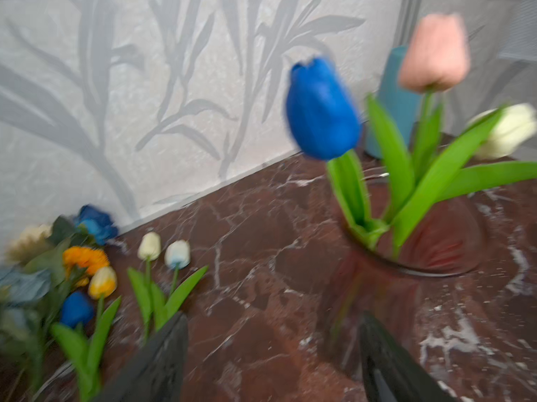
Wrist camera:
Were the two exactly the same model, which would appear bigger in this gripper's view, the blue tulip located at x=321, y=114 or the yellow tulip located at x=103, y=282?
The blue tulip
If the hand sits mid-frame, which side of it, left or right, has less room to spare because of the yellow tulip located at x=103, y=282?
Left
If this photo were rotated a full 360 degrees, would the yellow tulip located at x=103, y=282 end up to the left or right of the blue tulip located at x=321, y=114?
Left
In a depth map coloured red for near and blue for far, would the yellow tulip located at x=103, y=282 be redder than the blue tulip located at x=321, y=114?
No
